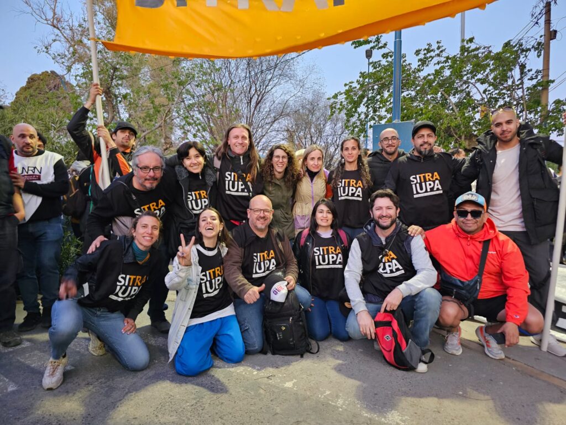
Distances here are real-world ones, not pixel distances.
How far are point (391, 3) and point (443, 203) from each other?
6.91ft

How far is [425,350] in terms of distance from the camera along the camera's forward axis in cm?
326

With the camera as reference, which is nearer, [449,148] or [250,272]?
[250,272]

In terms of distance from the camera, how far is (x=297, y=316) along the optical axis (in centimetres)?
340

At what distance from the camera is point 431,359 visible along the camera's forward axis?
3.13m

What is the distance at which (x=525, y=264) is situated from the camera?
3.57m

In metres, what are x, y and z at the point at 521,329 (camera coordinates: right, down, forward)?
(2.36, 1.16, 3.50)

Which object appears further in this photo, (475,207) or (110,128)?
(110,128)

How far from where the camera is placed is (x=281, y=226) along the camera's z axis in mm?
4238

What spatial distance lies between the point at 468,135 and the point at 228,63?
10.3 m

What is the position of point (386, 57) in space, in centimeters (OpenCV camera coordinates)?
(406, -610, 1393)

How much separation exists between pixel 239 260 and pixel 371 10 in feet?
8.68

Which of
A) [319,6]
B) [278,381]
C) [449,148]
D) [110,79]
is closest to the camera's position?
[278,381]

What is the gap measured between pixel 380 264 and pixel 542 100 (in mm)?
13026

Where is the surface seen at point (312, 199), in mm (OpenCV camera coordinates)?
(366, -161, 4375)

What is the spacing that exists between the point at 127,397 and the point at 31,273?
2129mm

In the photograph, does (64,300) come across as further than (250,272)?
No

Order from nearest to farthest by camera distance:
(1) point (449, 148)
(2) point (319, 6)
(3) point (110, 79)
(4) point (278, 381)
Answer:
(4) point (278, 381)
(2) point (319, 6)
(3) point (110, 79)
(1) point (449, 148)

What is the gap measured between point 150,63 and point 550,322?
17.2 m

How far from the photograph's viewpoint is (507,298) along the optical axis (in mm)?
3162

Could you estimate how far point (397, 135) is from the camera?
4.48m

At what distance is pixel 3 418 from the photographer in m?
2.44

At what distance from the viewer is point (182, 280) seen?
303 centimetres
